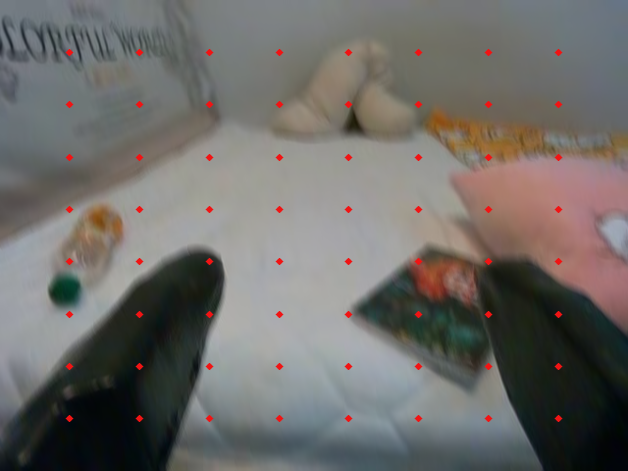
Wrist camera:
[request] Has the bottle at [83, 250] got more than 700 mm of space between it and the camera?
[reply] No.
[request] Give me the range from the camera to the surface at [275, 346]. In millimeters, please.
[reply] 414 mm.
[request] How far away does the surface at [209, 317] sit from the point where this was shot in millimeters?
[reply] 95 mm.
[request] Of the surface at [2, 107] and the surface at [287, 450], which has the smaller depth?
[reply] The surface at [287, 450].
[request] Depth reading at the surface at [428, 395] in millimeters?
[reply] 373 mm.
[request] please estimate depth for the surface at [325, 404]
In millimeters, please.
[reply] 376 mm.
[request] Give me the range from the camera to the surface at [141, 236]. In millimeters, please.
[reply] 607 mm.
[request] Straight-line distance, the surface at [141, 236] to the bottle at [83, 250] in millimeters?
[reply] 117 mm.
